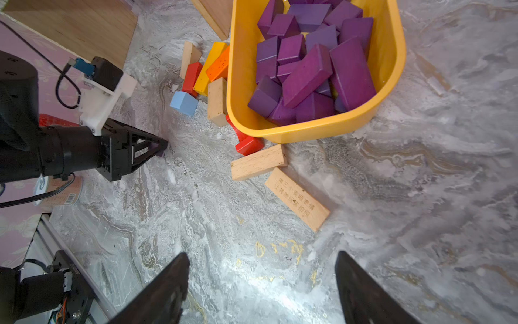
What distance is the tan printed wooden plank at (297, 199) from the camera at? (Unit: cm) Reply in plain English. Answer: From the lens, the tan printed wooden plank at (297, 199) is about 19.6 centimeters away.
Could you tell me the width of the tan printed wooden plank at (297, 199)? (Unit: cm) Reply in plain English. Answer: The real width of the tan printed wooden plank at (297, 199) is roughly 2.5 centimeters.
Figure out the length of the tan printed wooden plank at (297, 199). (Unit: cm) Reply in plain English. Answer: Along its longest axis, the tan printed wooden plank at (297, 199) measures 7.4 centimeters.
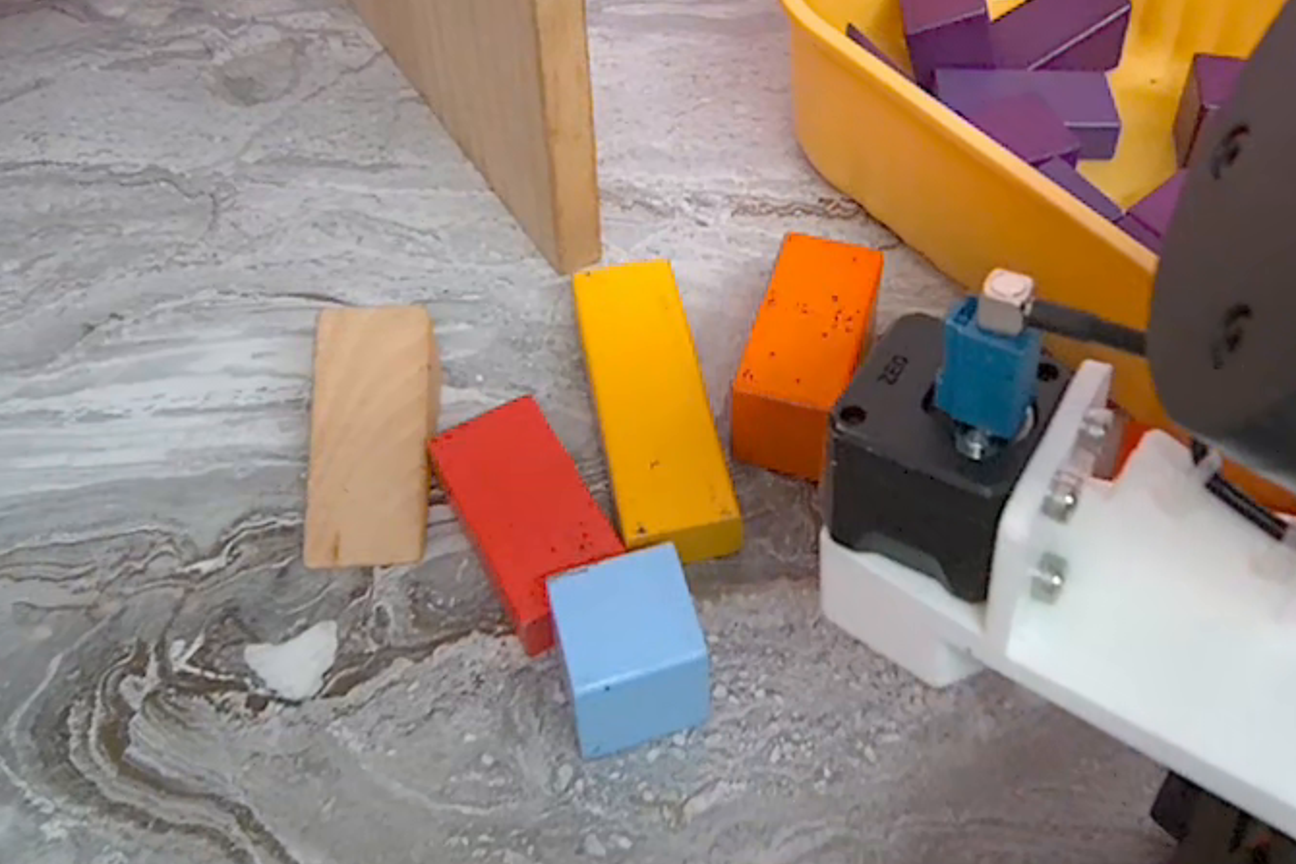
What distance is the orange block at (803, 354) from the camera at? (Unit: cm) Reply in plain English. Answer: From the lens, the orange block at (803, 354) is about 34.4 centimeters away.
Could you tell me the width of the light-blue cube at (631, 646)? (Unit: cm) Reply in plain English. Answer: The real width of the light-blue cube at (631, 646) is roughly 3.1 centimeters.
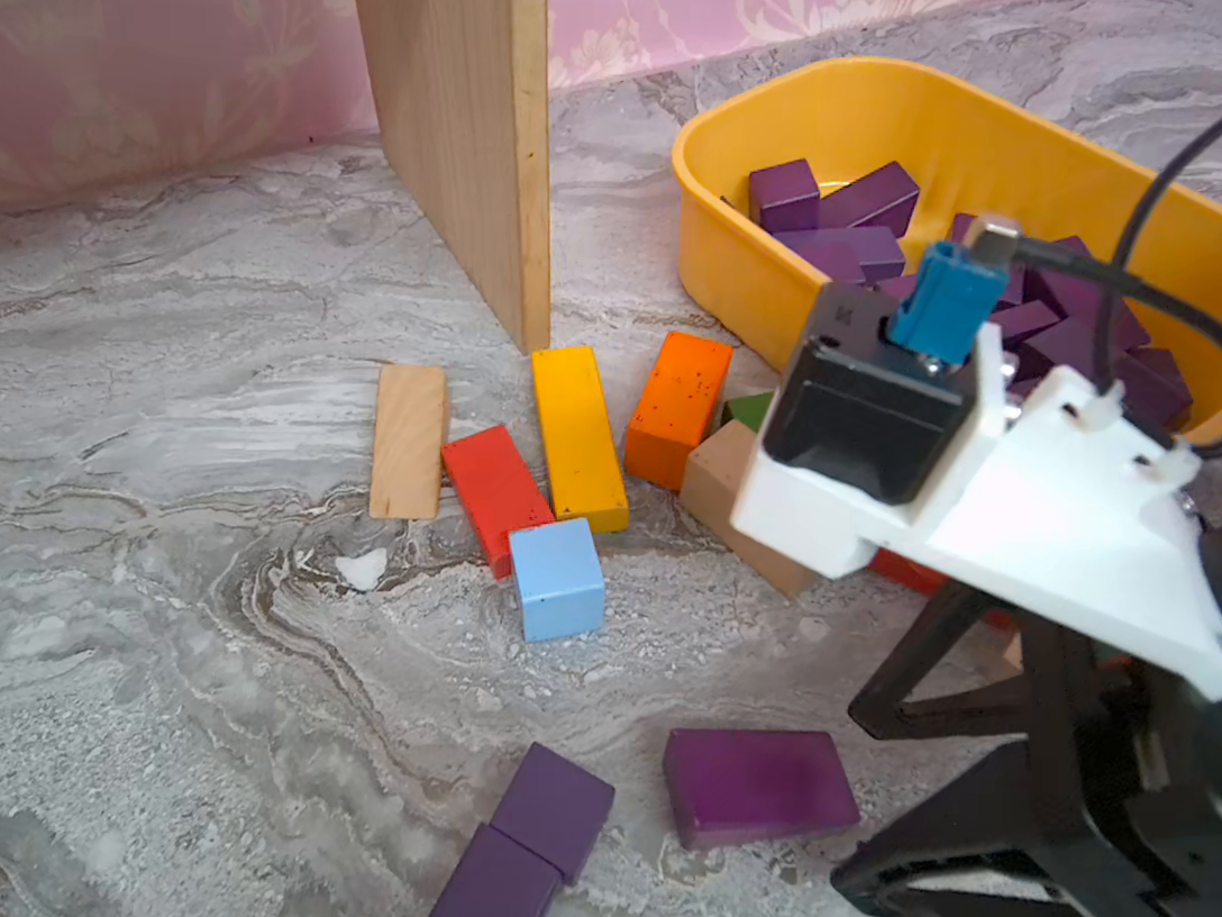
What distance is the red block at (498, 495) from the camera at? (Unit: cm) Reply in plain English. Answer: From the lens, the red block at (498, 495) is about 30.8 centimeters away.
